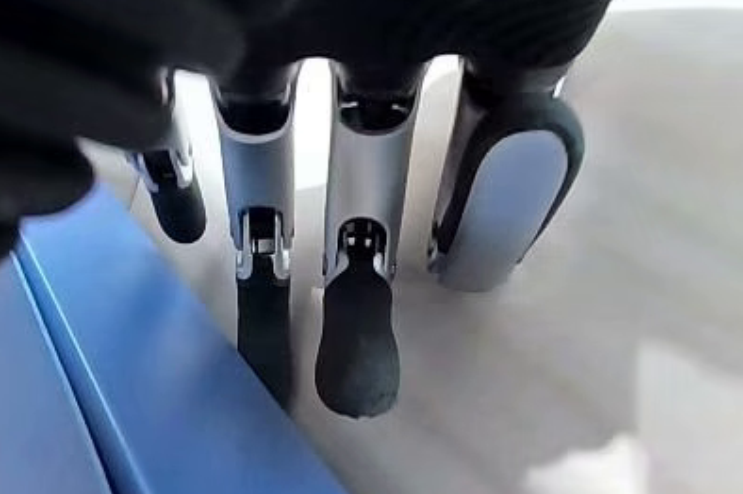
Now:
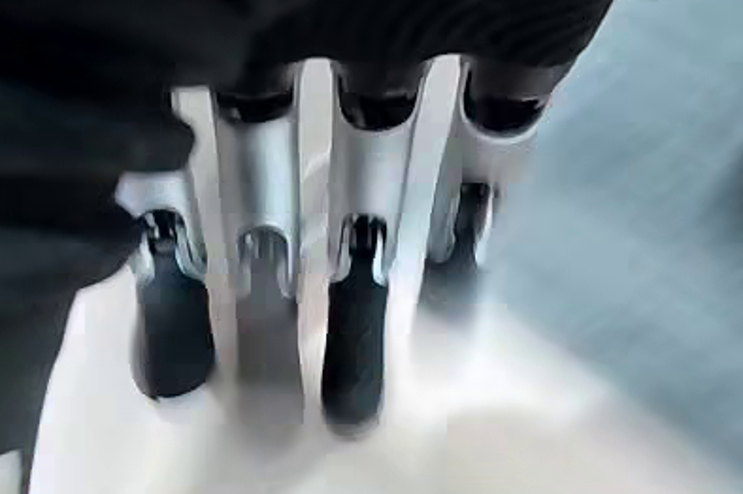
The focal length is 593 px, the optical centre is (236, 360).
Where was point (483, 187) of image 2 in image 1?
moved
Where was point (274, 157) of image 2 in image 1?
moved
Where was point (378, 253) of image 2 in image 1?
moved
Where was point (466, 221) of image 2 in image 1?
moved
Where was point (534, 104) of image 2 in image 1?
on the gripper
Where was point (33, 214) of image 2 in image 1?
on the gripper
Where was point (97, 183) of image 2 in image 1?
on the gripper
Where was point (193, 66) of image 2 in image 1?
on the gripper
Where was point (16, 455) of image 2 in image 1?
on the gripper
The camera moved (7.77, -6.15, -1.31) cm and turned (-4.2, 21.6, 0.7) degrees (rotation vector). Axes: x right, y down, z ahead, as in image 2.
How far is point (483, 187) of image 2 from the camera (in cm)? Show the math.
Match in image 1: it moved, so can't triangulate
Estimated depth ≈ 12.5 cm
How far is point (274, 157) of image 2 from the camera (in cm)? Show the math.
Match in image 1: it moved, so can't triangulate
Estimated depth ≈ 11.4 cm
